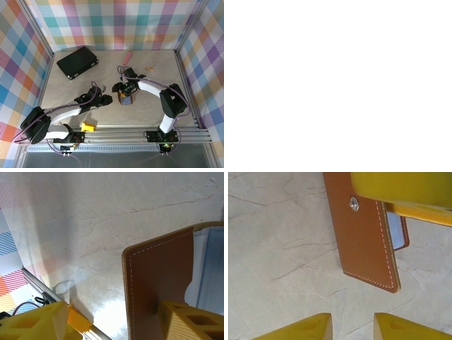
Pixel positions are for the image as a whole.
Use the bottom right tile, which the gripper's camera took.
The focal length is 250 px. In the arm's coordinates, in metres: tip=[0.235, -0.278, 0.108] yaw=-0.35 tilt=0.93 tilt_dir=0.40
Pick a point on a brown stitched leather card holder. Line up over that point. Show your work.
Brown stitched leather card holder: pixel (358, 231)
Spot straight below the gripper: (250, 300)
Gap right in the image ~ 0.050 m
Gap up in the image ~ 0.044 m
Image right, in the arm's axes = (cos(yaw), sin(yaw)) = (cos(-0.35), sin(-0.35)) = (0.939, -0.343)
Image up, in the arm's axes = (-sin(yaw), cos(yaw)) = (0.343, 0.939)
Move = gap right * image right + gap up * image up = 0.050 * (0.939, -0.343) + 0.044 * (0.343, 0.939) = (0.062, 0.024) m
Goal = tip + move = (0.235, -0.278) + (0.062, 0.024) = (0.297, -0.254) m
Length of the move = sqrt(0.062**2 + 0.024**2) = 0.066 m
Lined up to begin with (within 0.02 m)? 0.066 >= 0.02, so no
